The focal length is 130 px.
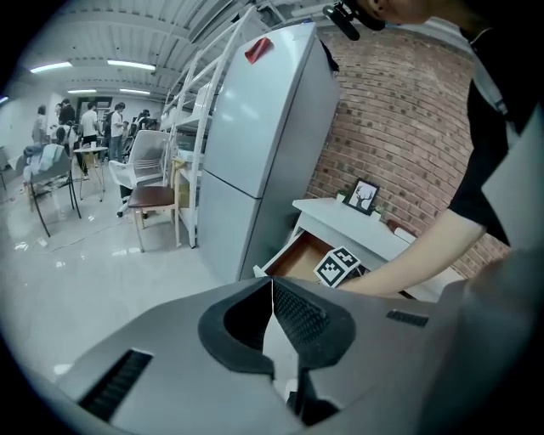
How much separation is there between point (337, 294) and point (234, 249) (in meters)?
0.668

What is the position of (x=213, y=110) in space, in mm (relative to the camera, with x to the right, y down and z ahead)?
(-354, -657, 634)

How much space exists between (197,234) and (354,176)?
4.183ft

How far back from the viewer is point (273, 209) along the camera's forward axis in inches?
26.40

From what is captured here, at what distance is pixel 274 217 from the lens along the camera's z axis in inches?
28.58

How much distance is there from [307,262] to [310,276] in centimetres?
6.2

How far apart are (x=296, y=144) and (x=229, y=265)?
0.769 meters

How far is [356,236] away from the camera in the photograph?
0.322 metres

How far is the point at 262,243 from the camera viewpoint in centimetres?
76.6

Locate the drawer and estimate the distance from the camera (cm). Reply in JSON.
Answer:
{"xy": [297, 254], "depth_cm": 53.7}

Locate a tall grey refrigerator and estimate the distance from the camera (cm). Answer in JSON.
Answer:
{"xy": [254, 127], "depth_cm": 45.4}

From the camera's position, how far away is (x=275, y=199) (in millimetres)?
646

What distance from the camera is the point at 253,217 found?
22.59 inches

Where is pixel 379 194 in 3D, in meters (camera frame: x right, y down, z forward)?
(0.706, -0.135, 0.684)

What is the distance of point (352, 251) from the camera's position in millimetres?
354

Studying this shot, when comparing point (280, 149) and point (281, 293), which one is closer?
point (281, 293)

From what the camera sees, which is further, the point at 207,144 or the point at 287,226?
the point at 287,226

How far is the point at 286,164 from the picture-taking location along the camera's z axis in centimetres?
56.7

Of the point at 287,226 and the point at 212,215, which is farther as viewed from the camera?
the point at 287,226
